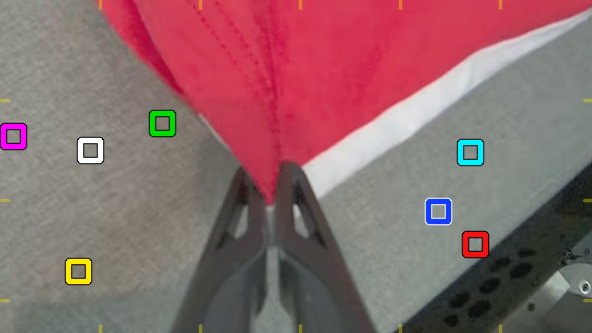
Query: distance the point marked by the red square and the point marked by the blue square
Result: A string stretched from the point marked by the red square to the point marked by the blue square would measure 2.4 cm.
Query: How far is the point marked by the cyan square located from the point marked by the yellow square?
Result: The estimated distance from the point marked by the yellow square to the point marked by the cyan square is 17.1 cm.
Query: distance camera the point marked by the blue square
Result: Along the camera's viewing axis, the point marked by the blue square is 21.4 cm out.
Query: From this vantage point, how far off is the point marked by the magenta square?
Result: The z-distance from the camera to the point marked by the magenta square is 17.2 cm.
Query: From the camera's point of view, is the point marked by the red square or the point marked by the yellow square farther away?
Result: Out of the point marked by the yellow square and the point marked by the red square, the one further from the camera is the point marked by the red square.
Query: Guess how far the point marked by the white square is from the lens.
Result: Along the camera's viewing axis, the point marked by the white square is 17.8 cm out.
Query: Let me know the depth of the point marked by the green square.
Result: The range from the camera to the point marked by the green square is 18.3 cm.
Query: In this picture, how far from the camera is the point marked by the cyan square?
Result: Seen from the camera, the point marked by the cyan square lies at a depth of 21.7 cm.
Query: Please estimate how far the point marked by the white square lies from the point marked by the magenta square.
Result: Between the point marked by the white square and the point marked by the magenta square, the distance is 2.8 cm.
